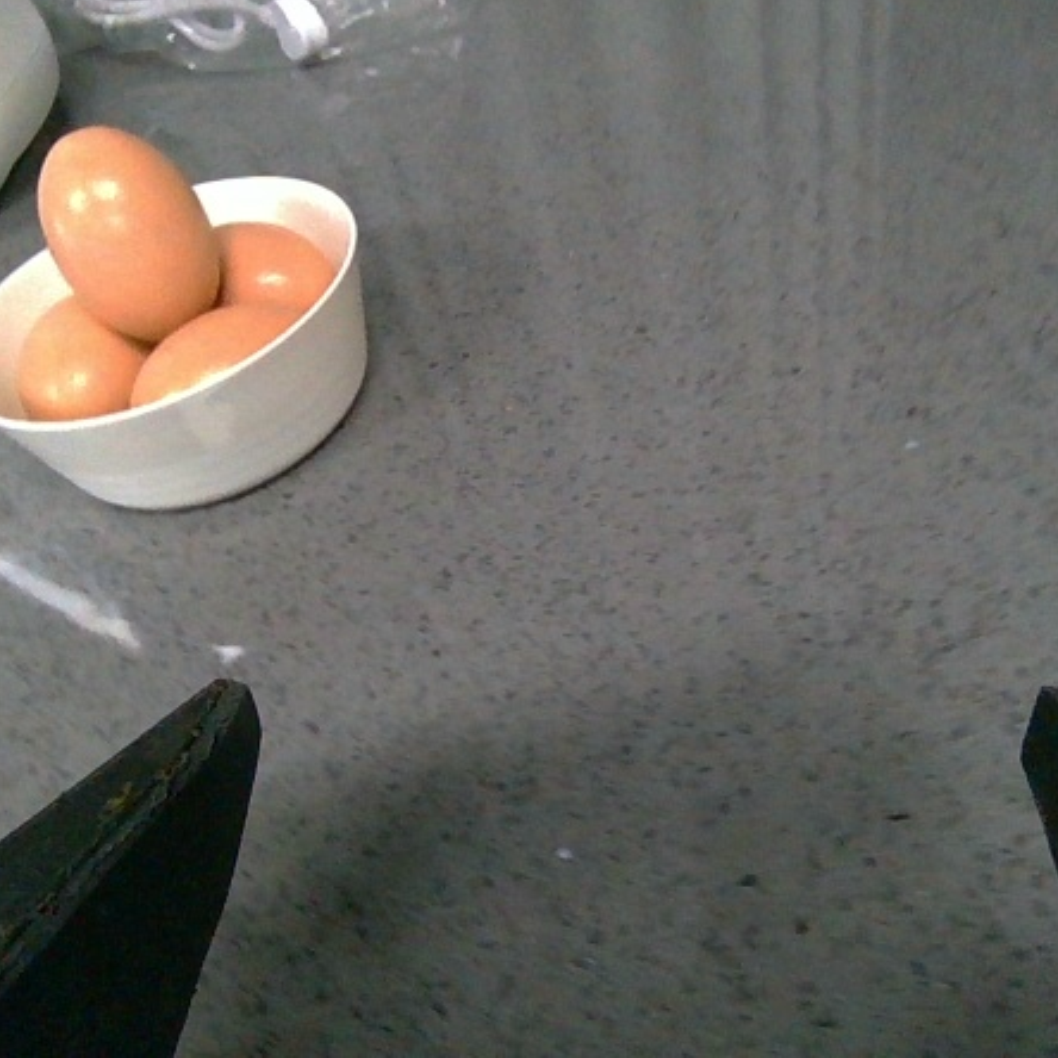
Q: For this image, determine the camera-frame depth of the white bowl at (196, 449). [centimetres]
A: 24.6
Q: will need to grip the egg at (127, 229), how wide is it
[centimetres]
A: 4.1
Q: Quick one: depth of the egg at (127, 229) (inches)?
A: 9.7
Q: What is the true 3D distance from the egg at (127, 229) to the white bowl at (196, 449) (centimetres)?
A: 6.1
